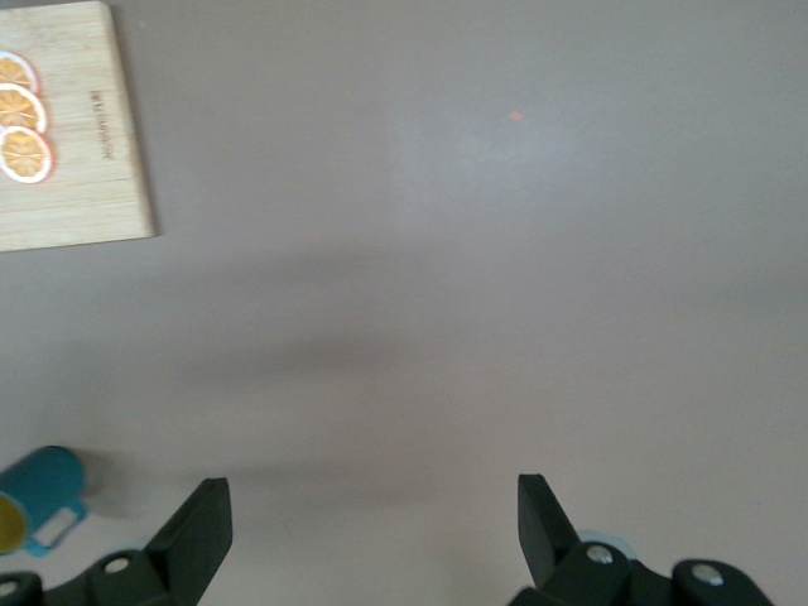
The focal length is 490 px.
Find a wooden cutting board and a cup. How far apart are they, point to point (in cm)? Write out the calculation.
Wooden cutting board: pixel (91, 201), depth ≈ 52.9 cm
Cup: pixel (43, 485), depth ≈ 55.3 cm
Gap in the image plane ≈ 32.8 cm
Depth gap = 55.3 - 52.9 = 2.4 cm
Straight-line distance = √(gap in the image plane² + depth gap²) = √(32.8² + 2.4²) = 32.9 cm
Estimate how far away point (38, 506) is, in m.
0.537
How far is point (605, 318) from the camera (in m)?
0.561
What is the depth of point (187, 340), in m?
0.576
